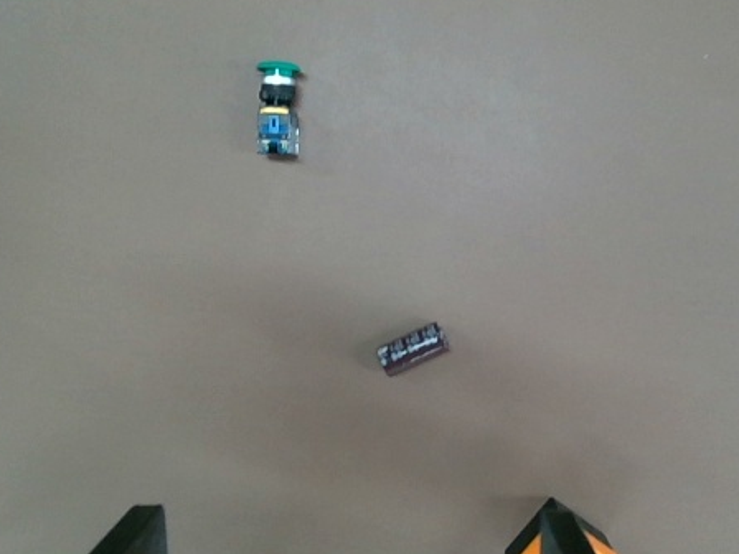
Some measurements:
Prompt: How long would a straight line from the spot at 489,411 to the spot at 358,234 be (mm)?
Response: 209

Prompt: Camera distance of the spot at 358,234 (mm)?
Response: 595

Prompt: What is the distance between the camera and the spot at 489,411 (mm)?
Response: 606

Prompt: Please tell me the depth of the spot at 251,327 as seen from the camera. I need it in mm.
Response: 616

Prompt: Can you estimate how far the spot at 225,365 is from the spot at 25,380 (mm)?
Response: 203

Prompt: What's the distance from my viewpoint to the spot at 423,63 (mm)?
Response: 570

